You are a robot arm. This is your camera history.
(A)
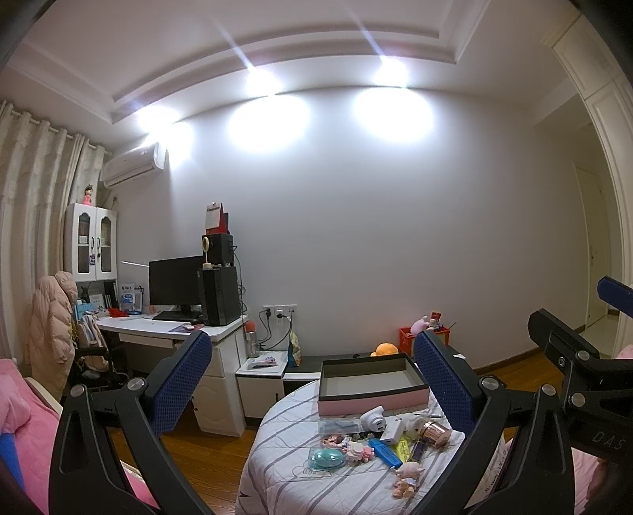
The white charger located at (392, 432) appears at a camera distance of 1.2ft.
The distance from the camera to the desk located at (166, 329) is 4.3ft.
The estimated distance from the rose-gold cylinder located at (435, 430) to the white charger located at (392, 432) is 0.3ft.
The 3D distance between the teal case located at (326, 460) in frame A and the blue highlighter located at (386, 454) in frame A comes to 0.4ft.
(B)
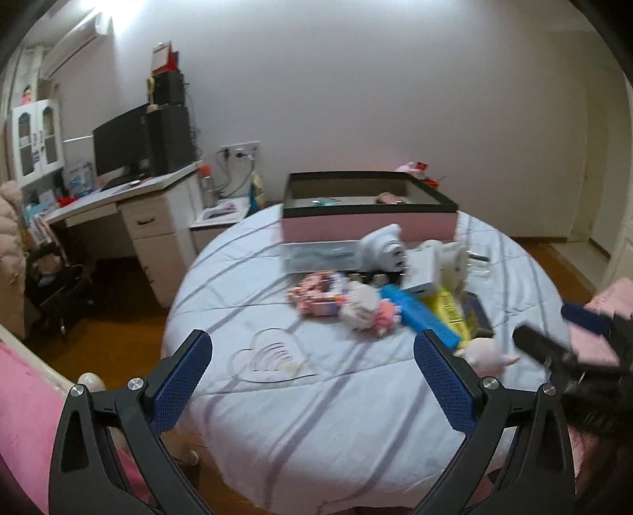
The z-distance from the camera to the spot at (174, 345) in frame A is 4.0ft.
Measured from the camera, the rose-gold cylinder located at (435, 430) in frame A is 1.1ft away.
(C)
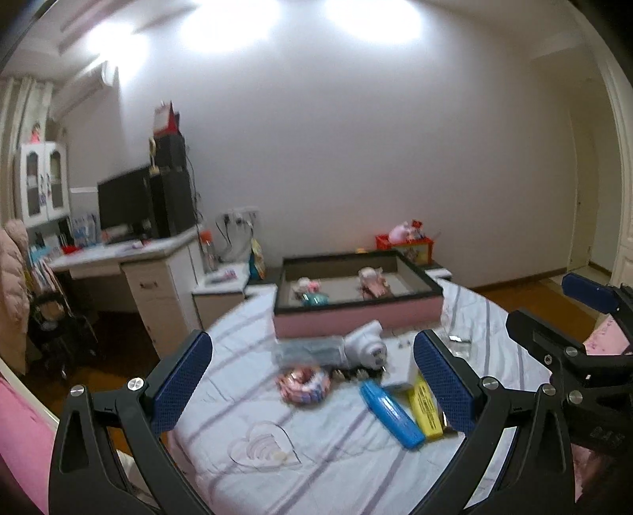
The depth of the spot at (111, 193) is 3.9ft.
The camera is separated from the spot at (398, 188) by 4.8ft.
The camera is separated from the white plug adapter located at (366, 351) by 0.9ft.
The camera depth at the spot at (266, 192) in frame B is 4.9ft.
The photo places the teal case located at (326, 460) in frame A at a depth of 1.1ft.
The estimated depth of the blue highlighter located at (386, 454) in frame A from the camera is 1.1ft.
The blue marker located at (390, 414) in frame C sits 0.7ft from the camera.
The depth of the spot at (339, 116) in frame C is 4.3ft.
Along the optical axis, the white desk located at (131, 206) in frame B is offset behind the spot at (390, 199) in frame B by 1.7ft.
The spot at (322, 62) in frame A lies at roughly 4.6ft from the camera.
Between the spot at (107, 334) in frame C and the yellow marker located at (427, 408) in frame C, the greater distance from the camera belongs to the spot at (107, 334) in frame C.
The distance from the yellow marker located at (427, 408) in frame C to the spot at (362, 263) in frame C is 1.3ft.
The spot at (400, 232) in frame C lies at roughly 4.6ft from the camera.
